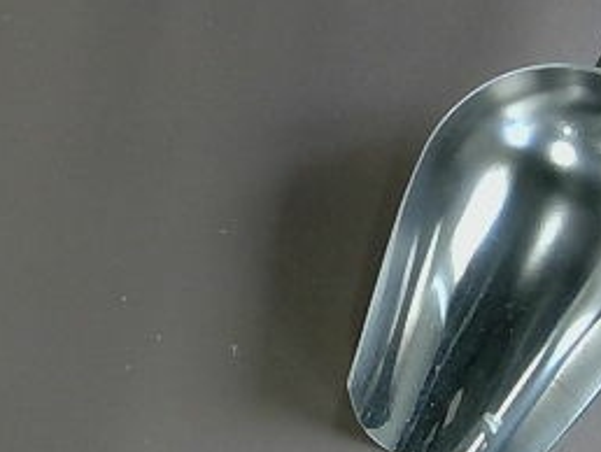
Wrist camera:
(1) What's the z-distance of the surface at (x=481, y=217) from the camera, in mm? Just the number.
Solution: 376
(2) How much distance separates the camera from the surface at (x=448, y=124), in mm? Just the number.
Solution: 362
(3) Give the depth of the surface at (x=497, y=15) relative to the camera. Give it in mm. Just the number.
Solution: 408
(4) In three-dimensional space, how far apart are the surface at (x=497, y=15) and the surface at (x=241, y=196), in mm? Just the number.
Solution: 119
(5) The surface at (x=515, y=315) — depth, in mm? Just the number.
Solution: 374
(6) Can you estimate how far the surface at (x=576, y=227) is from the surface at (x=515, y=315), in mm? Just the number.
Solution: 38
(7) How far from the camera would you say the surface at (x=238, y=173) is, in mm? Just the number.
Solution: 393
